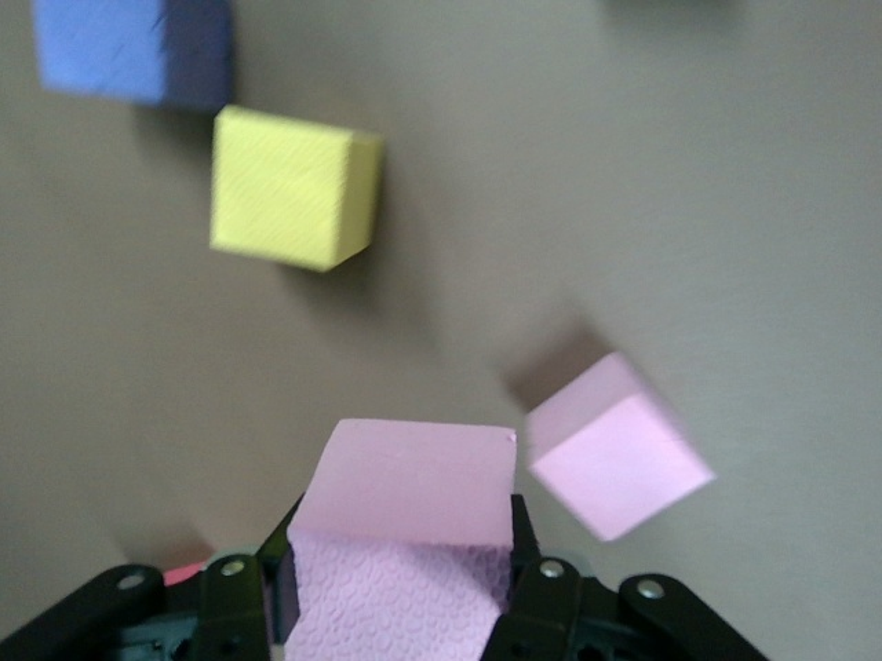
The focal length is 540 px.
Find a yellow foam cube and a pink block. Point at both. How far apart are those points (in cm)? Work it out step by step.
Yellow foam cube: pixel (295, 182), depth ≈ 23.5 cm
Pink block: pixel (400, 533), depth ≈ 12.8 cm
Gap across the image ≈ 12.8 cm
Depth gap = 23.5 − 12.8 = 10.7 cm
Distance = √(gap across the image² + depth gap²) = √(12.8² + 10.7²) = 16.7 cm
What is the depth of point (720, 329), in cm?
28.8
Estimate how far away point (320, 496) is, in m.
0.138
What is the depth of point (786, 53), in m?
0.245
